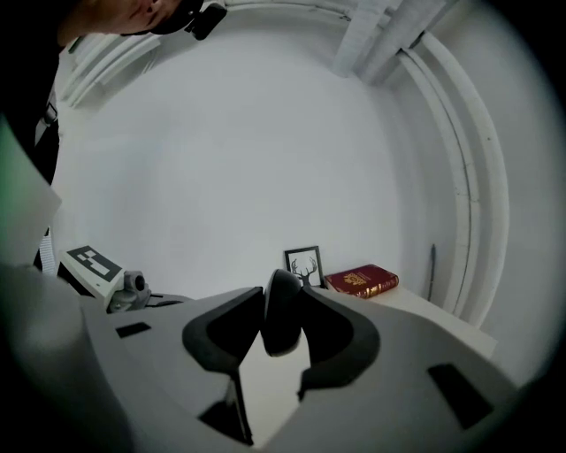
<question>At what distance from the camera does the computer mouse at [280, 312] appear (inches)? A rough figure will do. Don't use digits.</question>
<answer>Three inches</answer>
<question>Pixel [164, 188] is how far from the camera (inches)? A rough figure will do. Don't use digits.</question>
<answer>Twenty-one inches</answer>
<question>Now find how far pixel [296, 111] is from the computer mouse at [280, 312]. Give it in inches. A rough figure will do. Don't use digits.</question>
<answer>Thirty-one inches</answer>
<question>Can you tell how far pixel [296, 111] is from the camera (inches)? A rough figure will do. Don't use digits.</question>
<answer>Twenty-two inches</answer>
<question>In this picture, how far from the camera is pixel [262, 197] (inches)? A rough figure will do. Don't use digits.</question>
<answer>Twenty-two inches</answer>
